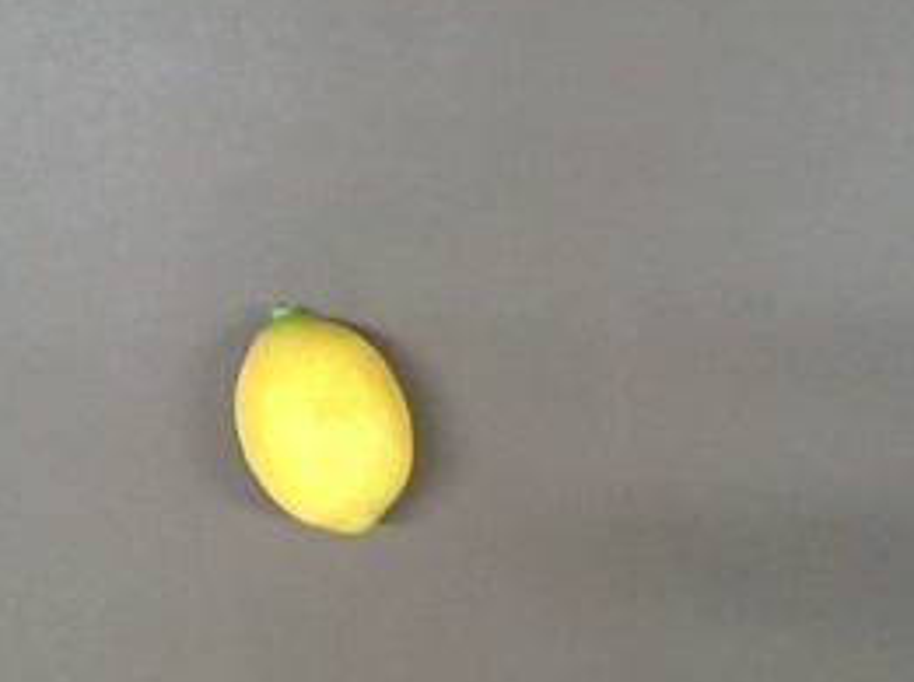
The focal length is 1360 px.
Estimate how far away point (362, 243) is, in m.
0.565
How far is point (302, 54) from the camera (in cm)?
55.9
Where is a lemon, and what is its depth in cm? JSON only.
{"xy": [327, 431], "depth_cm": 52.2}
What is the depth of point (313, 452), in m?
0.523
